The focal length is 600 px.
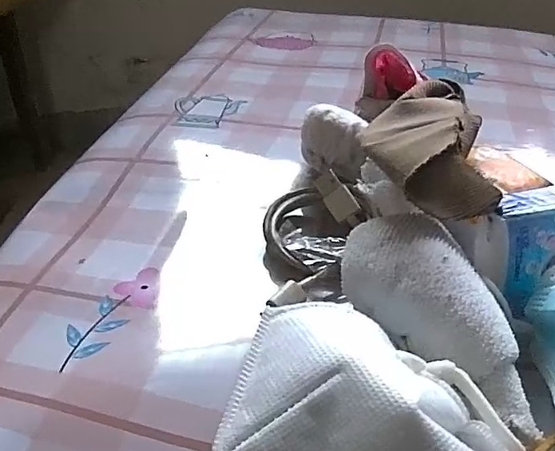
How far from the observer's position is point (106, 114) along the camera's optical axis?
4.383ft

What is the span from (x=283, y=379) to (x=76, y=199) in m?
0.218

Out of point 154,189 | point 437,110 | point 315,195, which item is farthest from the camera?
point 154,189

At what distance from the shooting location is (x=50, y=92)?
1.329 meters

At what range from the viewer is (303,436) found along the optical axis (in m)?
0.158

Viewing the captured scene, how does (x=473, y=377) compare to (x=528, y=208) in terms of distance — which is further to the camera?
(x=528, y=208)

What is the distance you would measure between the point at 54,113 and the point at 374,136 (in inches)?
49.95

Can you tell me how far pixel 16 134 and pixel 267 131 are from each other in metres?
1.152

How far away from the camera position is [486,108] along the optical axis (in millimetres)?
426

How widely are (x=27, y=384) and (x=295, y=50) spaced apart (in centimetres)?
40.9

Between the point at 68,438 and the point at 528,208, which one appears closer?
the point at 68,438

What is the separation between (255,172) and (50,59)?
111.8 centimetres

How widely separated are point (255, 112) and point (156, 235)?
155 mm

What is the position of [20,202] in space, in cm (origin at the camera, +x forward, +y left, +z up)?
(117.7, 53.8, 6.5)

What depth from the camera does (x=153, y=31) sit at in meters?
1.224

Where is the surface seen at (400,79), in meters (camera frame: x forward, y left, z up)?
(0.349, -0.073, 0.090)

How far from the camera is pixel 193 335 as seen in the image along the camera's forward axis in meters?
0.244

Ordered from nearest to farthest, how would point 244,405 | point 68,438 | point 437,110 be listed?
point 244,405 → point 68,438 → point 437,110

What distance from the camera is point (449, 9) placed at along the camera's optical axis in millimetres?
1119

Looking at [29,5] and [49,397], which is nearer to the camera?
[49,397]

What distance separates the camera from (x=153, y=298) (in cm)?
26.5

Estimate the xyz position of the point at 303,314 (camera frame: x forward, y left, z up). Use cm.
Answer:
(19.1, -0.8, -2.8)

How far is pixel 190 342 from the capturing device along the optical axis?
0.240 m
